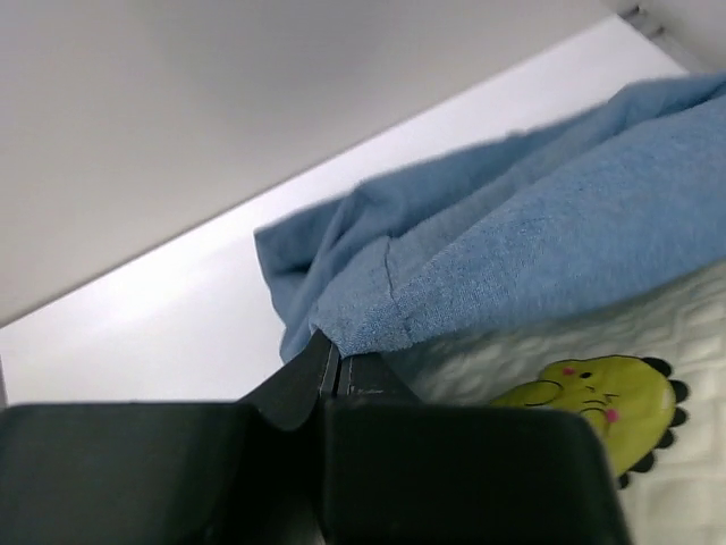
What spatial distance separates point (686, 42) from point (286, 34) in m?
0.652

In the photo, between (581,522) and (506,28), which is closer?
(581,522)

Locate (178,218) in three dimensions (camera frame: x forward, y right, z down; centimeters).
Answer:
(62.4, -25.9, -8.2)

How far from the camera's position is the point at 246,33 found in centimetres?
43.7

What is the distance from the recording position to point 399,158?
66.6cm

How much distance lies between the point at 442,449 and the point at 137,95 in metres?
0.503

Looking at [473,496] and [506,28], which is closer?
[473,496]

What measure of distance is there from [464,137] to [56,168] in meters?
0.525

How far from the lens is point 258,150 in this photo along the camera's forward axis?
0.586 metres

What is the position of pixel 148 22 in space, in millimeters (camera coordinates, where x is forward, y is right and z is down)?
(383, -187, -221)

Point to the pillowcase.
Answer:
(511, 256)

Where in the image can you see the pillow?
[692, 324]

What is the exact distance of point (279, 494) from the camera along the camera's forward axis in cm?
5.5

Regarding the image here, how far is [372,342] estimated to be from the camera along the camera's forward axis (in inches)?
4.52

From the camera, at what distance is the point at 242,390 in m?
0.561

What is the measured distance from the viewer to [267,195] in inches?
26.33

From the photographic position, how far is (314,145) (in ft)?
2.086

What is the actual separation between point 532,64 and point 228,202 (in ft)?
1.725

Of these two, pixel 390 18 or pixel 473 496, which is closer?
pixel 473 496
